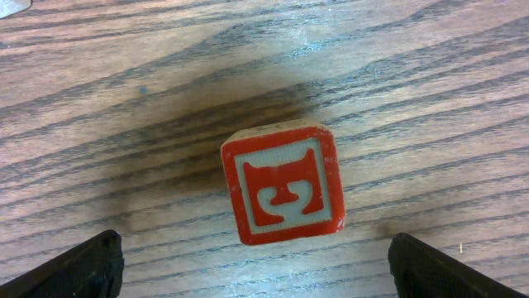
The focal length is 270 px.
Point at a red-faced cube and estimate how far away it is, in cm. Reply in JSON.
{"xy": [279, 161], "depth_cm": 7.0}
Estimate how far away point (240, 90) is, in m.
0.098
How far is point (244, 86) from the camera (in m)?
0.098
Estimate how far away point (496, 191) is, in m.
0.101
